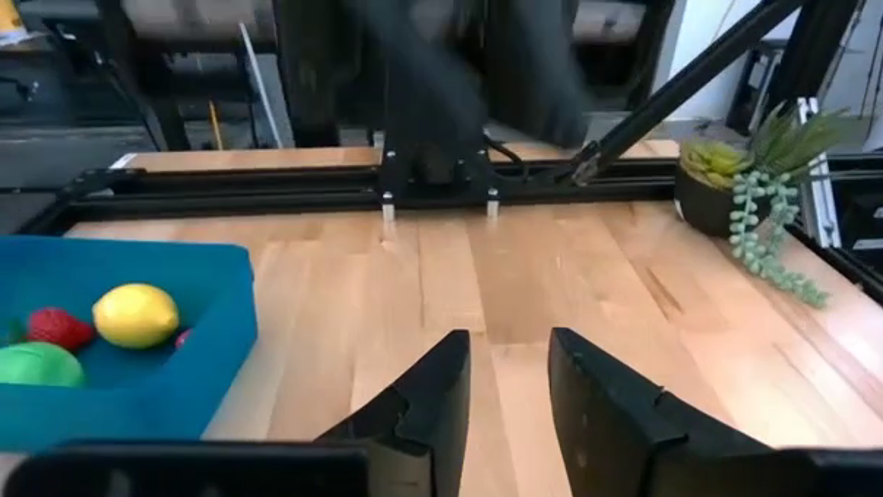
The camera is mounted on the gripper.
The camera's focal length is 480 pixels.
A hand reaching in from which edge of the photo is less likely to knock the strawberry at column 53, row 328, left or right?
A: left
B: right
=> B
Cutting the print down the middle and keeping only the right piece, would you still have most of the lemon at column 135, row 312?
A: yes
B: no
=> B
